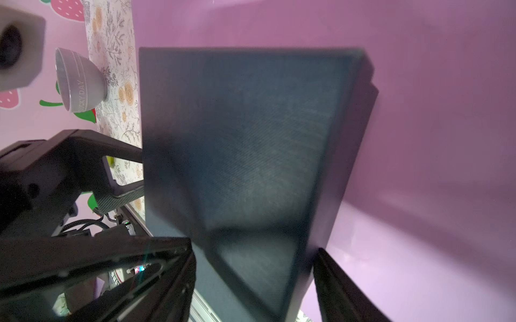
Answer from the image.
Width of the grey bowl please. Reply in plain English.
102 mm or so.
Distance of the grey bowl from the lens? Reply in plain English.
346 mm.
